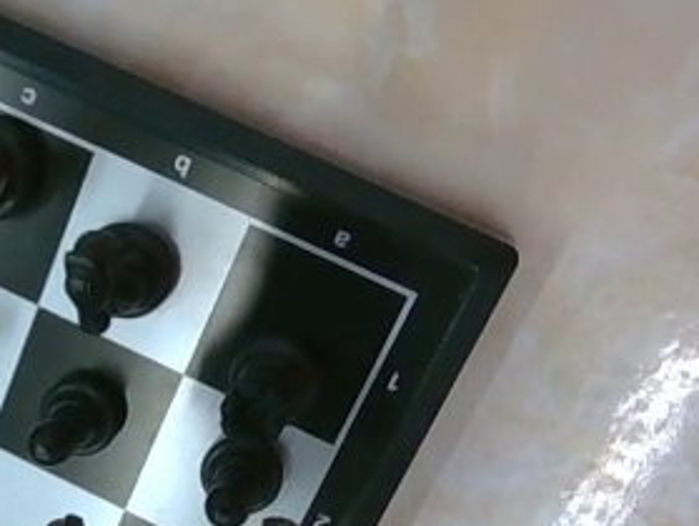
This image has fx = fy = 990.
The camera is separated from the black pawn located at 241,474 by 0.181 m.
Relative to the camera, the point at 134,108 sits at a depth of 0.180 m.
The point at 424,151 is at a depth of 0.194 m.
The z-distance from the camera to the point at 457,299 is 0.181 m.
